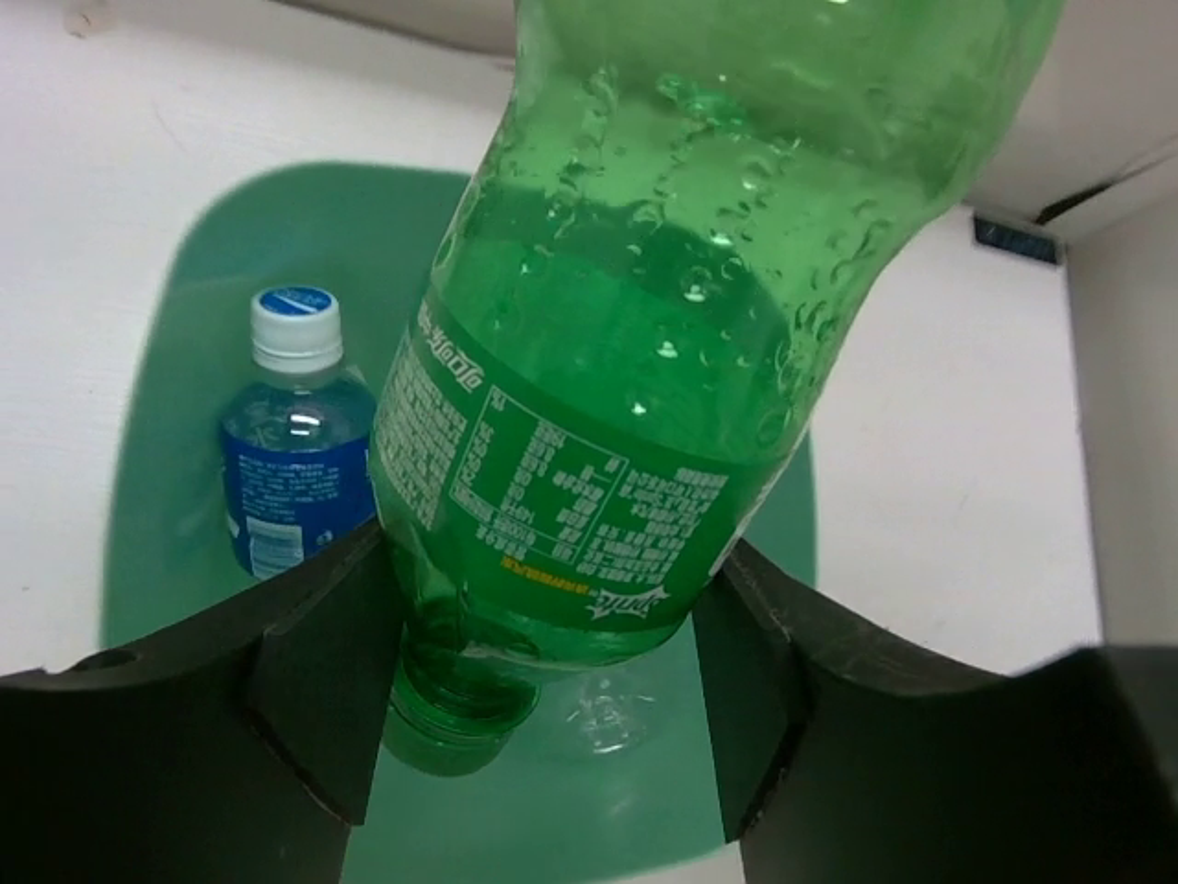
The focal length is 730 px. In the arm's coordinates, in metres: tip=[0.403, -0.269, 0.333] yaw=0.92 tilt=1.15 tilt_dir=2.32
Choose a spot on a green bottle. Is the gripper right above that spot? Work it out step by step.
Green bottle: pixel (702, 183)
Going straight down, the gripper lands at: (549, 530)
Gap right in the picture ≈ -0.006 m, ignoring height (the point only appears right of the landing spot because of the viewpoint)
Gap up in the picture ≈ 0.033 m
Picture right, in the arm's axes = (cos(yaw), sin(yaw)) = (cos(0.92), sin(0.92)) = (0.606, 0.796)
Picture up, in the arm's axes = (-sin(yaw), cos(yaw)) = (-0.796, 0.606)
Move = gap right × picture right + gap up × picture up = -0.006 × (0.606, 0.796) + 0.033 × (-0.796, 0.606) = (-0.030, 0.015) m
New position = tip + move = (0.403, -0.269) + (-0.030, 0.015) = (0.373, -0.254) m
Length of the move = √((-0.030)² + 0.015²) = 0.034 m
Lined up (within 0.02 m)? 0.034 ≥ 0.02, so no
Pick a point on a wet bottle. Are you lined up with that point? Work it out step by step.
Wet bottle: pixel (297, 431)
Going straight down, the gripper lands at: (549, 530)
Gap right in the picture ≈ -0.054 m
Gap up in the picture ≈ 0.049 m
Picture right, in the arm's axes = (cos(yaw), sin(yaw)) = (cos(0.92), sin(0.92)) = (0.606, 0.796)
Picture up, in the arm's axes = (-sin(yaw), cos(yaw)) = (-0.796, 0.606)
Move = gap right × picture right + gap up × picture up = -0.054 × (0.606, 0.796) + 0.049 × (-0.796, 0.606) = (-0.072, -0.013) m
New position = tip + move = (0.403, -0.269) + (-0.072, -0.013) = (0.331, -0.282) m
Length of the move = √((-0.072)² + (-0.013)²) = 0.073 m
Lined up (within 0.02 m)? 0.073 ≥ 0.02, so no
